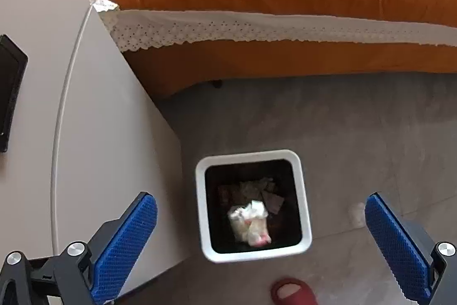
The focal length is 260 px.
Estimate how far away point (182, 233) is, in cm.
57.7
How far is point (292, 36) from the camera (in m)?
0.536
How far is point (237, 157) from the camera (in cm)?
50.1
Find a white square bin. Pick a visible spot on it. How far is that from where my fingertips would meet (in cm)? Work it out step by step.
Where the fingertips would meet: at (257, 192), depth ≈ 13.1 cm
White square bin: at (214, 171), depth ≈ 53.1 cm
Forward = object depth − fingertip depth = 53.1 − 13.1 = 40.0 cm
Right of the fingertips ≈ -8.9 cm
Down from the fingertips ≈ 6.2 cm
Straight-line distance = √(forward² + right² + down²) = √(40.0² + (-8.9)² + 6.2²) = 41.4 cm
